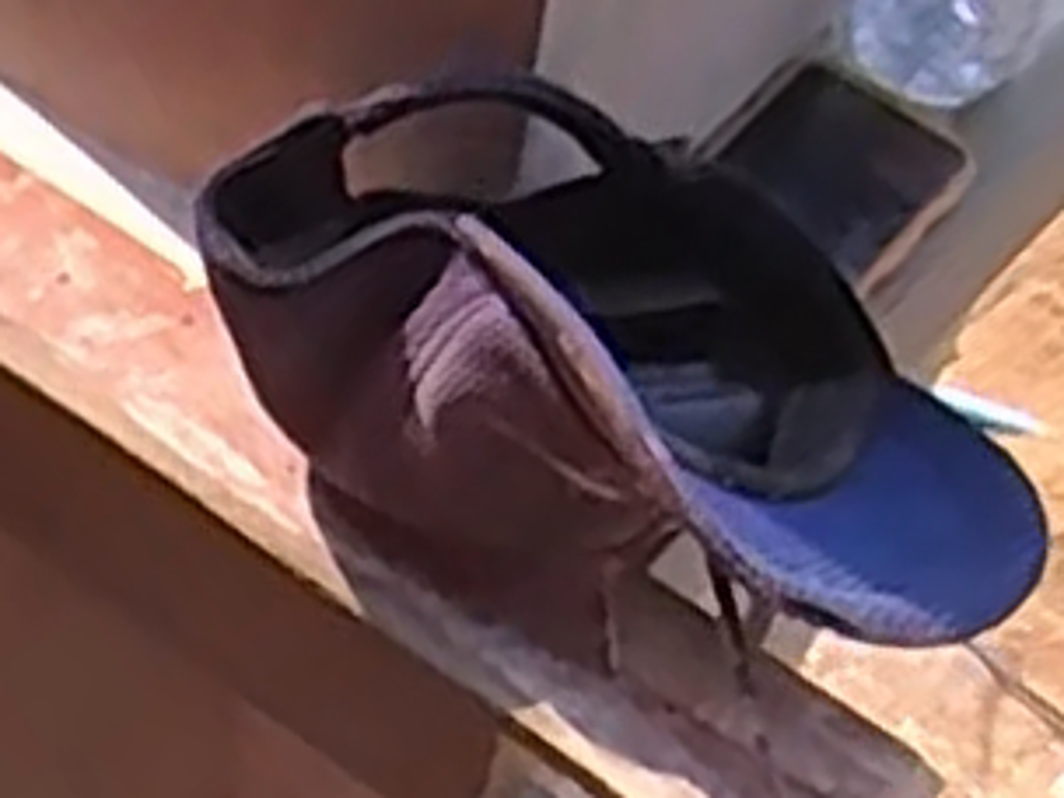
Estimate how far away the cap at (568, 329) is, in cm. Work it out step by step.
Opposite edges: (306, 115), (920, 650)
Actual size: about 23.3 cm
Apparent size = sqrt((920 - 306)^2 + (650 - 115)^2) = 814 px
Focal length: about 2140 px
Depth = focal length * actual size / apparent size = 2140 * 23.3 / 814 = 61.3 cm
